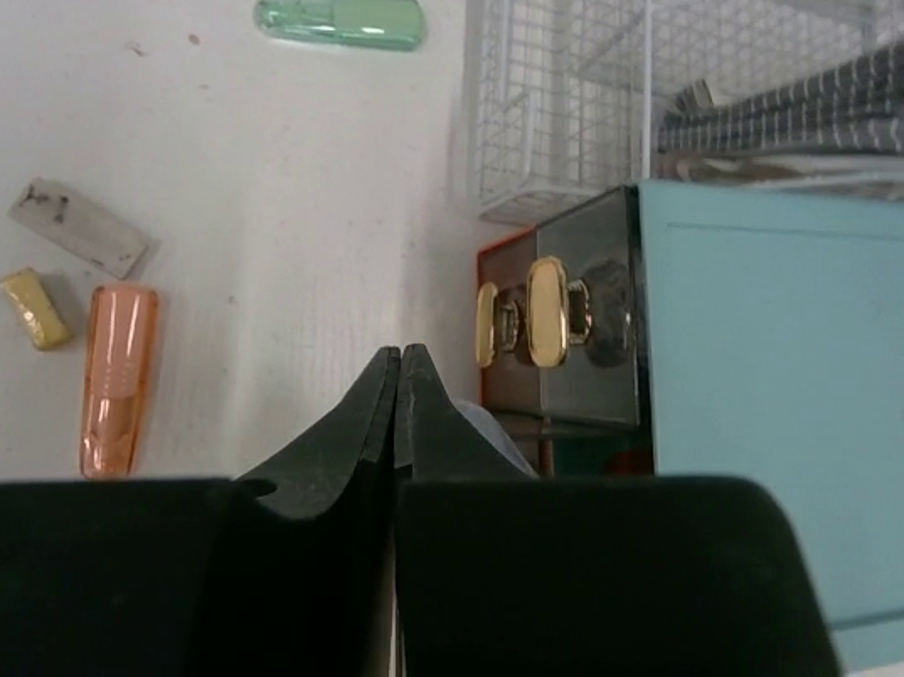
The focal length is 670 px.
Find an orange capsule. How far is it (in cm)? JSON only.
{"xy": [123, 319], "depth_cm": 28.6}
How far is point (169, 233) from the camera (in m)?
0.309
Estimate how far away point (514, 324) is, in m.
0.302
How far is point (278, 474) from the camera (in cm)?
8.0
